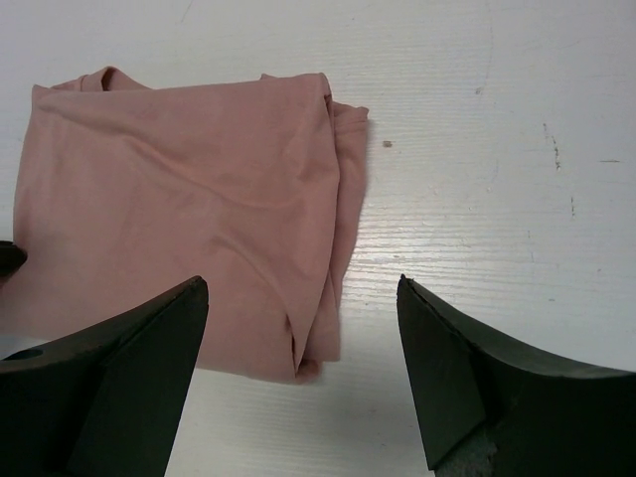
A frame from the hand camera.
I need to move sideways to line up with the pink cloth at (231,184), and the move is 5.3 centimeters to the left.
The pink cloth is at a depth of 26.2 centimeters.
